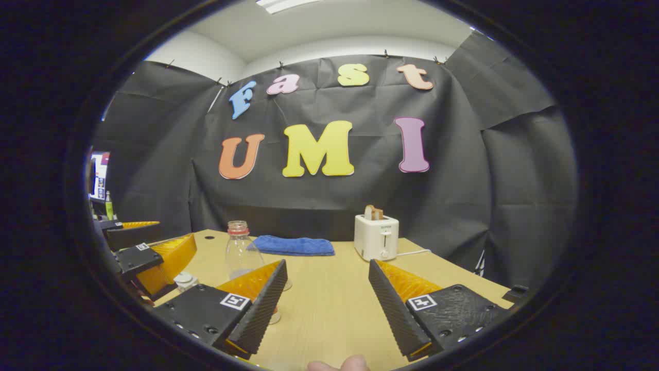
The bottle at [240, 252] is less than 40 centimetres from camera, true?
yes

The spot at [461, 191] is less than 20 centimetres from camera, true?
no

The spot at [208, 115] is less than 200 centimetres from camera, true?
yes

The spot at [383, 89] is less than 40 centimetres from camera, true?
no

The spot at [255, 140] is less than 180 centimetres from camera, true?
yes

